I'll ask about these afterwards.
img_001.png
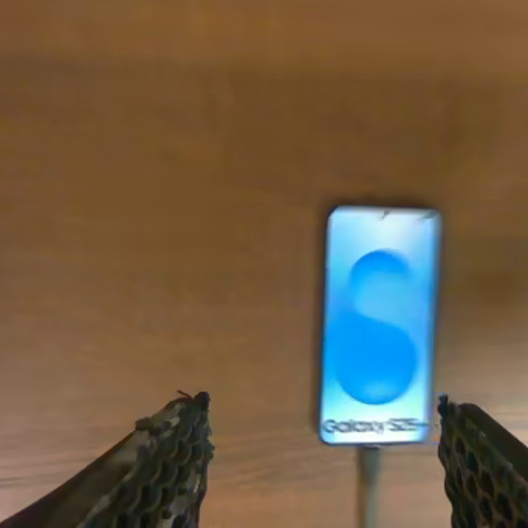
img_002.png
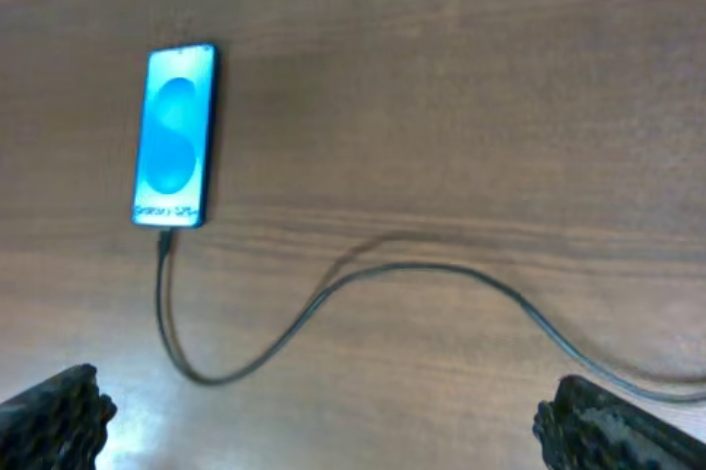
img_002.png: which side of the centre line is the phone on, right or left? left
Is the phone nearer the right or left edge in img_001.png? right
